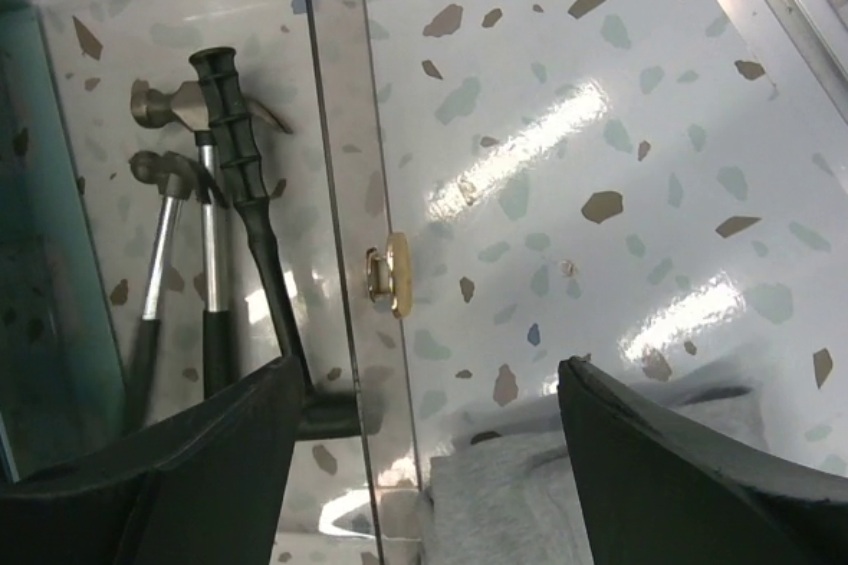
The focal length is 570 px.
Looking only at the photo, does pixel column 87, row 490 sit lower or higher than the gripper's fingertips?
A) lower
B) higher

A

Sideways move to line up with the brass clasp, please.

left by 2 cm

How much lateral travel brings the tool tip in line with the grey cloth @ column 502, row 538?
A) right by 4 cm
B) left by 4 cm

A

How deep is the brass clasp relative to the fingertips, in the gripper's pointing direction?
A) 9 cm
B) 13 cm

A

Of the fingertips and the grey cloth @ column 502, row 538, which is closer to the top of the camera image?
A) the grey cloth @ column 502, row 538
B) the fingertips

B

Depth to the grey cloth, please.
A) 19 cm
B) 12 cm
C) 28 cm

C

